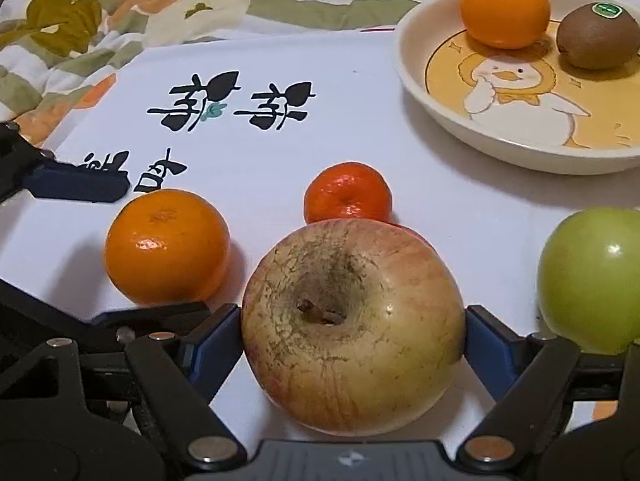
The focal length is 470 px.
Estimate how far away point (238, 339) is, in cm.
12.6
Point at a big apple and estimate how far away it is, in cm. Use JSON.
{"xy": [352, 324], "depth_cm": 11.7}
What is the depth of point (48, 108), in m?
0.764
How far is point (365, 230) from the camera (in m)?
0.131
